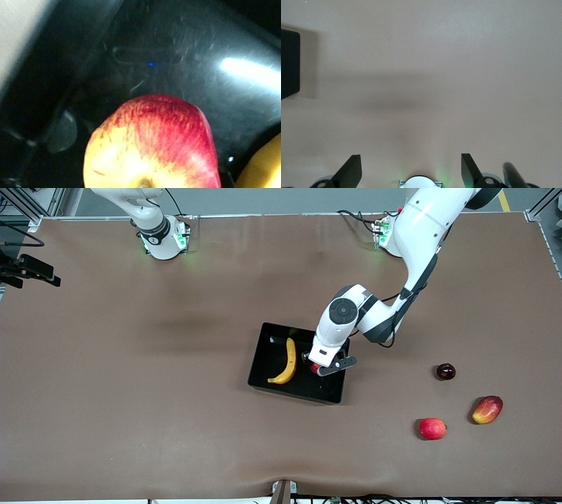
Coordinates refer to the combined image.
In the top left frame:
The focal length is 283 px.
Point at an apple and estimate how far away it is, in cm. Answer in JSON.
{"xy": [153, 180], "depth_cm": 12.1}
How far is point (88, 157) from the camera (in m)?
0.124
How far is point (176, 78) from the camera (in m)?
0.236
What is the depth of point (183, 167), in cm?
12.0
